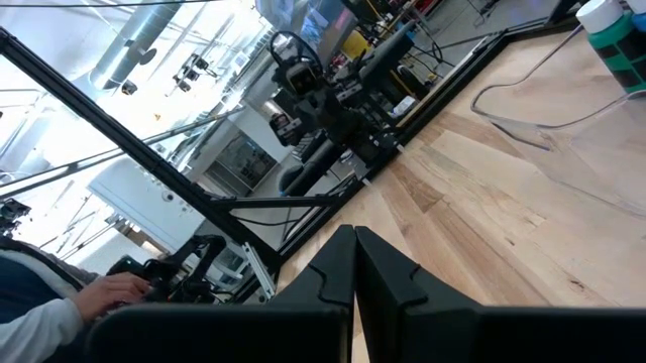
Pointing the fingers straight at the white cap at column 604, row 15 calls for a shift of 9.2 inches to the right and 3.7 inches up.
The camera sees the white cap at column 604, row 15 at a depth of 11.3 inches.
